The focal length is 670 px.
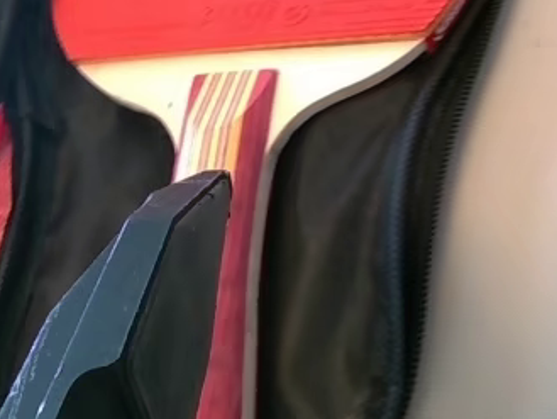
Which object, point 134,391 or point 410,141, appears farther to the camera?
point 410,141

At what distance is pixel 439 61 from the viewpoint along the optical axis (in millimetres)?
181

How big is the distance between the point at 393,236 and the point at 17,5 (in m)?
0.15

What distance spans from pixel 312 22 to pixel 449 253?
3.02 inches

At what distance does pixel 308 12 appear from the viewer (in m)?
0.19

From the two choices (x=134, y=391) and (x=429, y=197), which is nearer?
(x=134, y=391)

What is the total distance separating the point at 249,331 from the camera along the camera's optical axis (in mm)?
168

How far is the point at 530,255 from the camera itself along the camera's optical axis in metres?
0.16

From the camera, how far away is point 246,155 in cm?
17.9

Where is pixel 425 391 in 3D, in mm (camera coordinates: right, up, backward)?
(35, -43, -158)

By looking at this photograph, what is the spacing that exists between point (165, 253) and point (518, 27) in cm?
12.9

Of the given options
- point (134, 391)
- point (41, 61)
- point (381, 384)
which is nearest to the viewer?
point (134, 391)

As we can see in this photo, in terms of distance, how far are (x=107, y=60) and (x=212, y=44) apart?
0.04 m

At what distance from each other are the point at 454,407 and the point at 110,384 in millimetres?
95

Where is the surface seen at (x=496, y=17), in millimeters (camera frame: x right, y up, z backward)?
(63, 55, -182)

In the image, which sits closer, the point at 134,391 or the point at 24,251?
the point at 134,391

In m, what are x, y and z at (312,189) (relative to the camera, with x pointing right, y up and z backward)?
(0.009, 0.006, -0.181)

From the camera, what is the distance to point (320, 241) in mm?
176

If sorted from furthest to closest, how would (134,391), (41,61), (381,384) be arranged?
(41,61) > (381,384) > (134,391)

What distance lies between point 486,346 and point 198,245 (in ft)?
0.27

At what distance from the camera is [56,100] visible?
223mm

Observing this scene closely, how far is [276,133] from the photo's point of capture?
180 millimetres

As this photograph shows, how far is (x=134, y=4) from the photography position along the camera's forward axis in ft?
0.71
